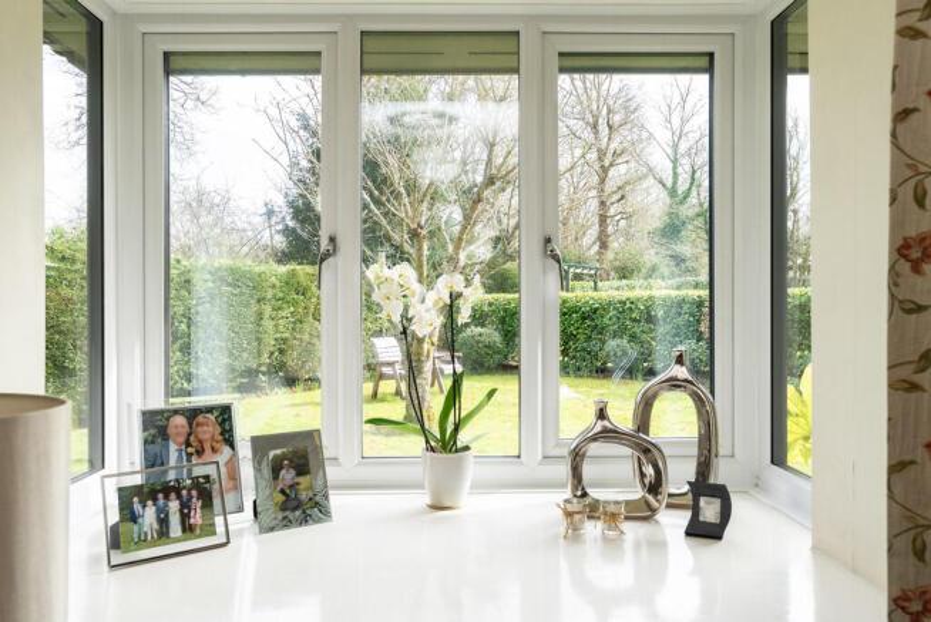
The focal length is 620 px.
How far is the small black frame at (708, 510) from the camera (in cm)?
138.0
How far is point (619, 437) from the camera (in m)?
1.48
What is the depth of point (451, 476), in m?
1.52
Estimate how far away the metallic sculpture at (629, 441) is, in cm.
151.5
